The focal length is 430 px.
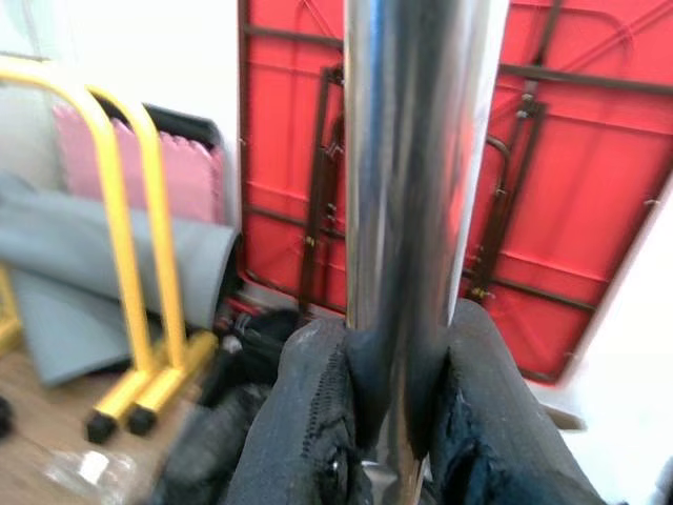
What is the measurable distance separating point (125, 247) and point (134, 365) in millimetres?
410

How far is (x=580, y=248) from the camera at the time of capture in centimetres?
83.7

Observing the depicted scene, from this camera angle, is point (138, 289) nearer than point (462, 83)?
No

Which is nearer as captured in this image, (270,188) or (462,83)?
(462,83)

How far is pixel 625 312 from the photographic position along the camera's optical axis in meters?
0.926

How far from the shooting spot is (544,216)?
0.836 metres

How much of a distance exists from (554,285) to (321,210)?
0.521m

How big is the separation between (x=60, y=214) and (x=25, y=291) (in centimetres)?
20.5

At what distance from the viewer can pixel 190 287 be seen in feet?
3.342

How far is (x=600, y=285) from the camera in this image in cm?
85.0

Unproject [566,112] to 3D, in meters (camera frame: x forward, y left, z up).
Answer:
(0.747, -0.404, 0.240)

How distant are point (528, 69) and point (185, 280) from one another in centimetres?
83.9

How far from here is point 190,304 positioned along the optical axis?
1.036m

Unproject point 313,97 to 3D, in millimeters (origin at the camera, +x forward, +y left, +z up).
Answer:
(910, 49, 323)

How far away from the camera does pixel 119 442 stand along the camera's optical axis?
967mm

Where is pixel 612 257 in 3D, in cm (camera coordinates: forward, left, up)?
(82.1, -53.4, -1.7)

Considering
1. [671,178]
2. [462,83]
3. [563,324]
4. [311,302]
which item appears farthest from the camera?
[311,302]

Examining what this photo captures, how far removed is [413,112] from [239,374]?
84.3 centimetres

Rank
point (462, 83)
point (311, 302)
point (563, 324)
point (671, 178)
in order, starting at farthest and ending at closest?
point (311, 302), point (563, 324), point (671, 178), point (462, 83)

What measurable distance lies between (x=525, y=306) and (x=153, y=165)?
831mm

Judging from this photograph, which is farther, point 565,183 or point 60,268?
point 60,268

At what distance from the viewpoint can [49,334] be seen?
1011 millimetres

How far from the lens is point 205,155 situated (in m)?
1.077
